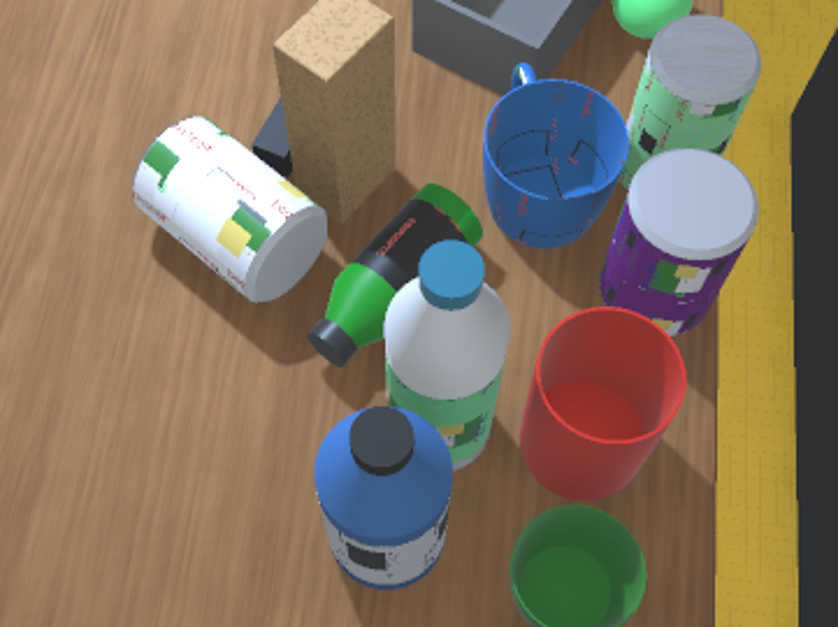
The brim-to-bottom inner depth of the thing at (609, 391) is 9.8 cm.
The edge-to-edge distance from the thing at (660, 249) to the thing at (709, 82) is 2.3 cm.
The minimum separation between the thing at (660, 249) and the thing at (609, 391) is 4.3 cm.
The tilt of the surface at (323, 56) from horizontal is 0°.
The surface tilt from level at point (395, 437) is 0°.
